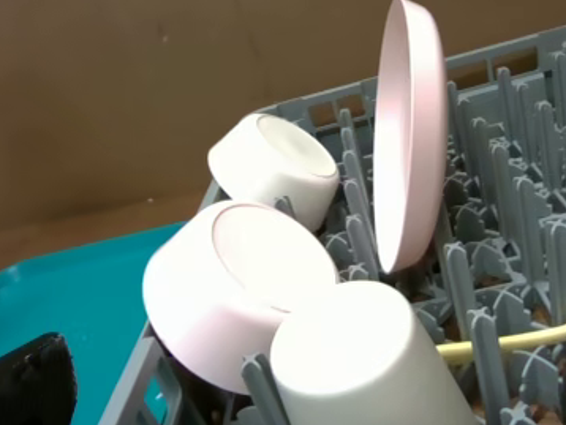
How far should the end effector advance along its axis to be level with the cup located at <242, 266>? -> Around 15.9 cm
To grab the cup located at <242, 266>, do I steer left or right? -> Left
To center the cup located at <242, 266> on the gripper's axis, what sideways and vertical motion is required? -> 4.1 cm left, 8.8 cm down
